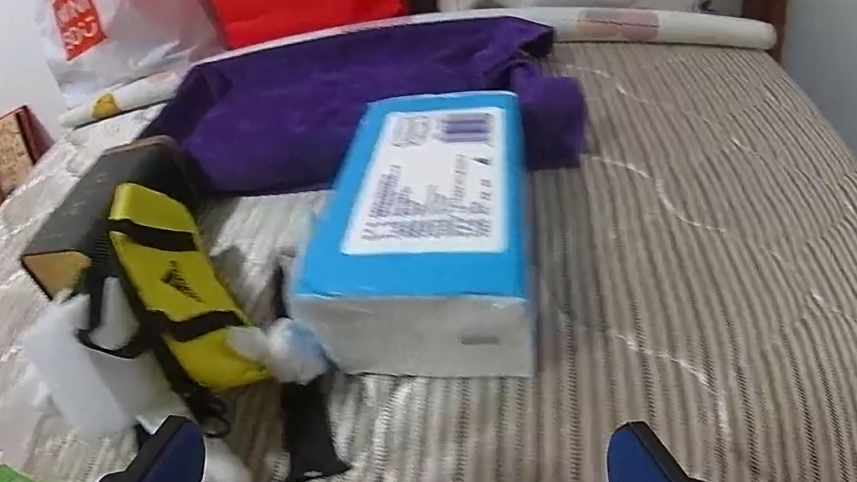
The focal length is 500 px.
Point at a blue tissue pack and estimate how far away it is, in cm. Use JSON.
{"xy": [415, 263], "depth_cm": 18.9}
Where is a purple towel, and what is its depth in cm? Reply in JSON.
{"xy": [261, 123], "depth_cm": 42.1}
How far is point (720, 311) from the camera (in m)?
0.214
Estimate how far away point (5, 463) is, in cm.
22.5
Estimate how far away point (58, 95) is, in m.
0.739
